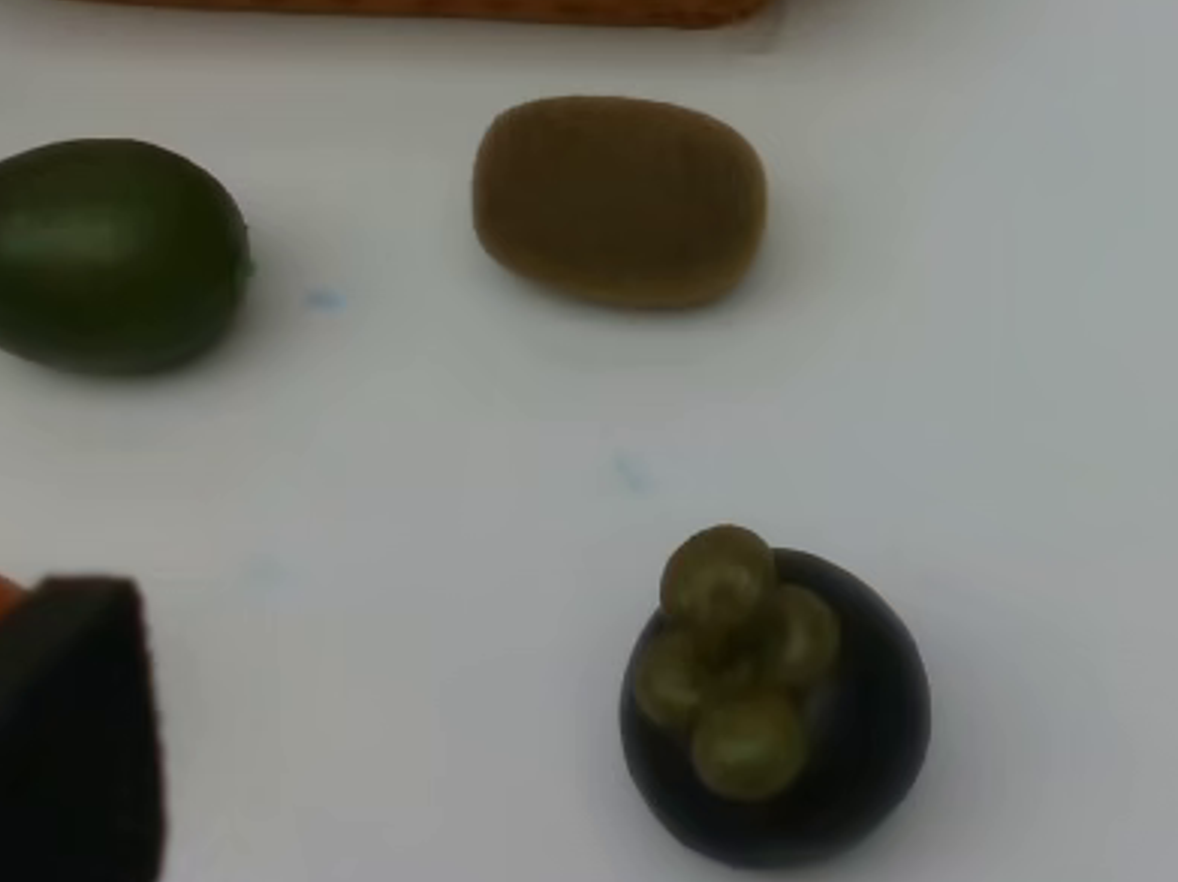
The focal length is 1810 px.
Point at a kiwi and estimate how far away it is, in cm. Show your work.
Position in the image: (619, 203)
Endpoints: (474, 204), (766, 204)
Size in the image = 766 - 474 = 292 px
Physical size ~ 7.5 cm
Distance = focal length * physical size / size in the image = 1810 * 7.5 / 292 = 46.5 cm
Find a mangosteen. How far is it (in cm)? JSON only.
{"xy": [778, 699], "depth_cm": 34.8}
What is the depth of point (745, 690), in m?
0.350
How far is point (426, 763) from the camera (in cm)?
39.2
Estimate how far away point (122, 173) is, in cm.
44.3
